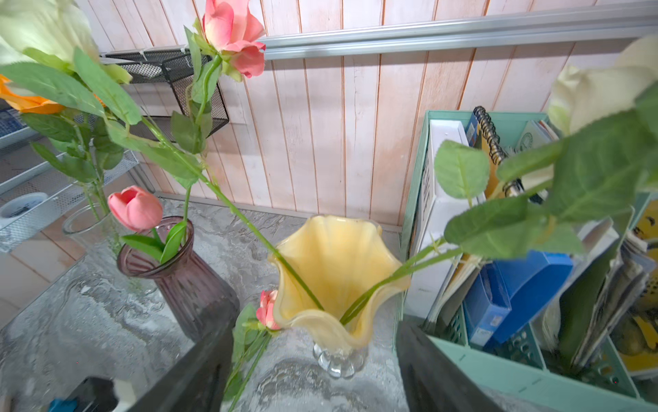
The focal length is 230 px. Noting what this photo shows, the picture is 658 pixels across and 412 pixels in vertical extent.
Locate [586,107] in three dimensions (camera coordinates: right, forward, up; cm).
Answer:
(16.5, 14.0, 5.4)

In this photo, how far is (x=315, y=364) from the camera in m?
0.38

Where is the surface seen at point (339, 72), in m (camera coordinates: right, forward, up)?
(0.045, 0.438, 0.232)

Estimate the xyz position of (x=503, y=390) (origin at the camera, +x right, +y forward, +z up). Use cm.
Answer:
(26.0, 31.8, -24.2)

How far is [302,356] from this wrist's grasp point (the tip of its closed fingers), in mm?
358

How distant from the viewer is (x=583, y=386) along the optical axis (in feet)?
0.83

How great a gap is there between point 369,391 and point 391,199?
36.2cm

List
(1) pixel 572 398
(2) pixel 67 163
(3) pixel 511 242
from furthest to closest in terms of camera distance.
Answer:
1. (2) pixel 67 163
2. (1) pixel 572 398
3. (3) pixel 511 242

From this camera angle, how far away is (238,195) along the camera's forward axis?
2.479 feet

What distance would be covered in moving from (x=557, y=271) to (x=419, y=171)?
0.618 feet

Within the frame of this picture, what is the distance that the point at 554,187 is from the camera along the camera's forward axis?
0.391ft

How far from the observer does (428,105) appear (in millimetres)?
418

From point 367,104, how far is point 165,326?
1.890ft

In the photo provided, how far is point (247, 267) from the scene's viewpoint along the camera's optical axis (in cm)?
54.0

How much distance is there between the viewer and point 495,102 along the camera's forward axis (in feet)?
1.25

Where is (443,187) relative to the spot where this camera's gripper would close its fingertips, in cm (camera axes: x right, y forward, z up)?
(9.6, 7.8, 6.2)

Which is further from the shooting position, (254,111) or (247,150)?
(247,150)

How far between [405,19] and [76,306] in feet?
2.78

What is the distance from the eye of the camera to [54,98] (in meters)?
0.19

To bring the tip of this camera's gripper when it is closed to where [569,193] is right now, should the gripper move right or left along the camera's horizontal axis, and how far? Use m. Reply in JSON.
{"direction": "right", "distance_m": 0.124}

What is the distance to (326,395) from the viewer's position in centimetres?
35.3

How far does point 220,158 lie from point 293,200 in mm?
247

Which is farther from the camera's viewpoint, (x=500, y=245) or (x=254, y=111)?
(x=254, y=111)

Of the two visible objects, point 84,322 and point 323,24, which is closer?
point 323,24

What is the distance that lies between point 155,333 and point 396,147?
1.959 feet

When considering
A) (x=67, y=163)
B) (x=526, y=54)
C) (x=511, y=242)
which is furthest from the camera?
(x=67, y=163)

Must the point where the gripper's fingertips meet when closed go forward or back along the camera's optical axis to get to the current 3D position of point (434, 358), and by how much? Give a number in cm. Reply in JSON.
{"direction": "back", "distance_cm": 2.5}
